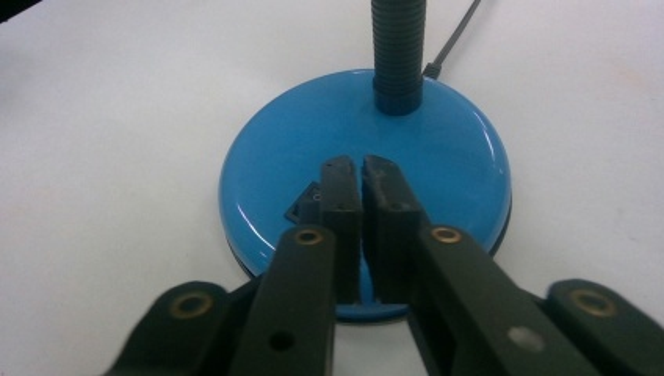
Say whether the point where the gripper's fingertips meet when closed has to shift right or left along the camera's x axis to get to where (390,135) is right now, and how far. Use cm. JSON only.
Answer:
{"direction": "right", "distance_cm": 1.9}

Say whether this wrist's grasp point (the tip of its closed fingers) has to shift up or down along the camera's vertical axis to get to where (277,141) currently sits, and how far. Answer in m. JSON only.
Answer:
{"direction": "up", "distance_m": 0.029}

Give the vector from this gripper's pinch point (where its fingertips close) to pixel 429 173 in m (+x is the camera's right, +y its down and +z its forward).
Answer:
(0.034, -0.013, 0.035)

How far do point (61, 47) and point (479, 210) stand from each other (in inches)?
15.23

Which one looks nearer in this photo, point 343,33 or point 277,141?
point 277,141

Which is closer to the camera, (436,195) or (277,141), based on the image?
(436,195)

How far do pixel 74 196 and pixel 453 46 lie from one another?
0.830 feet

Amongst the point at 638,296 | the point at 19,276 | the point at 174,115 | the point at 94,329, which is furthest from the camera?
the point at 174,115

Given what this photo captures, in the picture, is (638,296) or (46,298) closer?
(638,296)

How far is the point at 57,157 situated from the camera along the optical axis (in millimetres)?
226

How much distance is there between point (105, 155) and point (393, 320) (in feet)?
0.670

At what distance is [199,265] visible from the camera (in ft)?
0.543

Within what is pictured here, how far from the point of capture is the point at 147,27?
313 millimetres

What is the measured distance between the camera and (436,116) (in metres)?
0.165

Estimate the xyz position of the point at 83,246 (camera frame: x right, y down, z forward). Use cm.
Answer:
(-13.3, 3.2, 18.1)

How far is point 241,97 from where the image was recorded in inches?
9.19

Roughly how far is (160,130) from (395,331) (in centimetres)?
19.1

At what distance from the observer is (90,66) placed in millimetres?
288

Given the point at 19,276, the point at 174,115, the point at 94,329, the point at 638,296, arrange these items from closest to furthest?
the point at 638,296 → the point at 94,329 → the point at 19,276 → the point at 174,115

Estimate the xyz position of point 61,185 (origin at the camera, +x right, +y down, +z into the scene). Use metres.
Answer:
(-0.167, -0.001, 0.210)

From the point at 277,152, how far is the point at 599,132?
6.56 inches

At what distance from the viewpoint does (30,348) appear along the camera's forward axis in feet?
0.503

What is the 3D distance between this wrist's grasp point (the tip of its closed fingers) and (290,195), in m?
0.047

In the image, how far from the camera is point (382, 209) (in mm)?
77

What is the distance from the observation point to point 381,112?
0.563 feet

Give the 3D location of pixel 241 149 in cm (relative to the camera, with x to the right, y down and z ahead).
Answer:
(-4.5, -1.9, 17.0)

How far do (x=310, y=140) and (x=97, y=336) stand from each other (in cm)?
13.2
